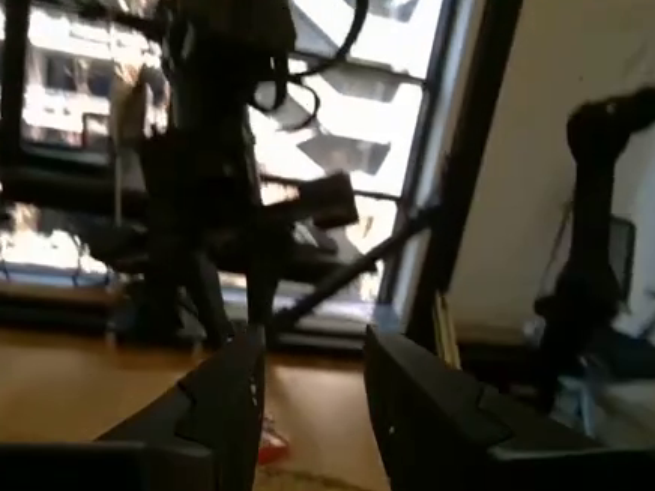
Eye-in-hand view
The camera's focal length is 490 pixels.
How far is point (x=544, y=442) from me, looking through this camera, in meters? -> 0.061 m
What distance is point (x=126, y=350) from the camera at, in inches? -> 22.2 in
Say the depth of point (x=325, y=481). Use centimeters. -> 40.1 cm
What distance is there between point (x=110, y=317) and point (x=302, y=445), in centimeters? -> 31.2 cm
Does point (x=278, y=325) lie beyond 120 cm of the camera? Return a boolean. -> false
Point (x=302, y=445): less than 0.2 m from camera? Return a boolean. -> false
